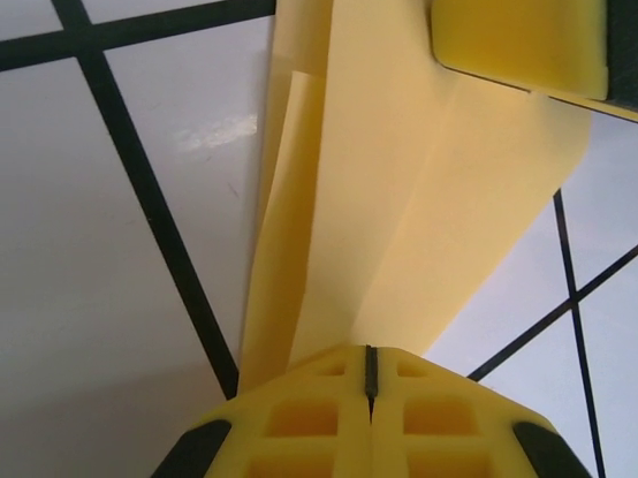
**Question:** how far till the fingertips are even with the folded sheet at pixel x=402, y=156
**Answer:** 25 millimetres

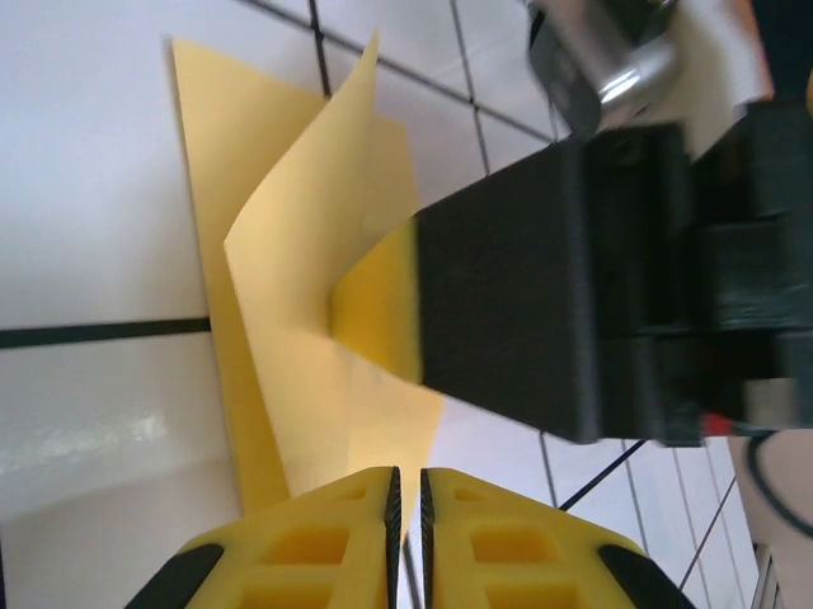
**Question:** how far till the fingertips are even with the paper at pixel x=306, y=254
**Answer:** 70 millimetres

